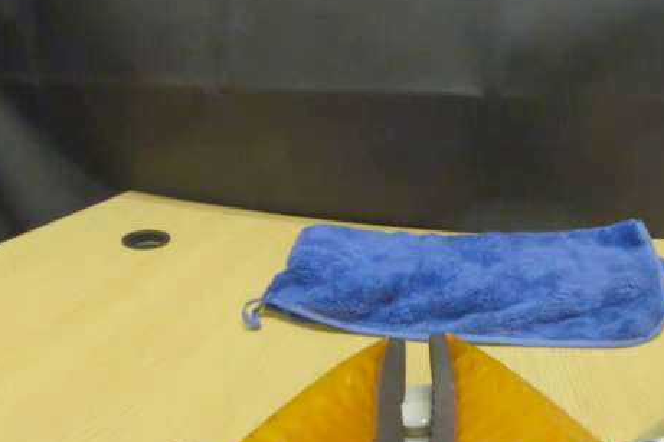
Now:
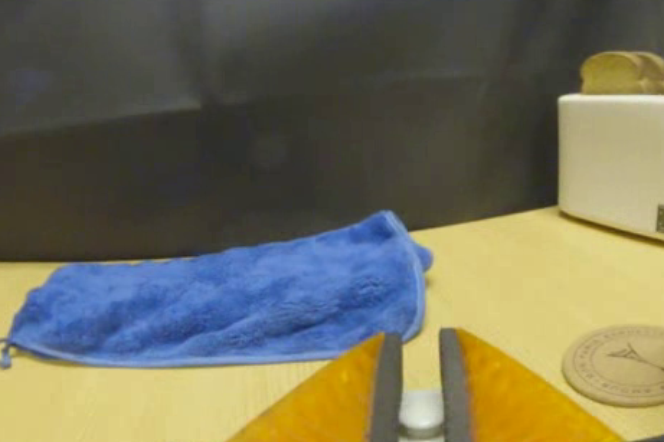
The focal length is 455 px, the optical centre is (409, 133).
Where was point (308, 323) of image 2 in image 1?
[574, 313]
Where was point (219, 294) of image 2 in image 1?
[496, 277]
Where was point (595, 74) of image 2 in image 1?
out of view
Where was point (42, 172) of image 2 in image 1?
[296, 131]
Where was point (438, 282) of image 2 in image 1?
out of view
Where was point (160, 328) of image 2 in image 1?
[439, 304]
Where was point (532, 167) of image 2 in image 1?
out of view
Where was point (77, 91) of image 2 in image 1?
[352, 61]
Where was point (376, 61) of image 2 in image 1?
[646, 79]
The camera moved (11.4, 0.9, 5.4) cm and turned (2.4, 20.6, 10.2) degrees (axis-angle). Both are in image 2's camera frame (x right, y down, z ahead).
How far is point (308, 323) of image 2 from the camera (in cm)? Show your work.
Match in image 1: (574, 313)
Lens distortion: too large to triangulate
Estimated depth: about 30.4 cm
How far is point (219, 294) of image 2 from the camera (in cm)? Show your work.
Match in image 1: (496, 277)
Lens distortion: too large to triangulate
Estimated depth: about 31.4 cm
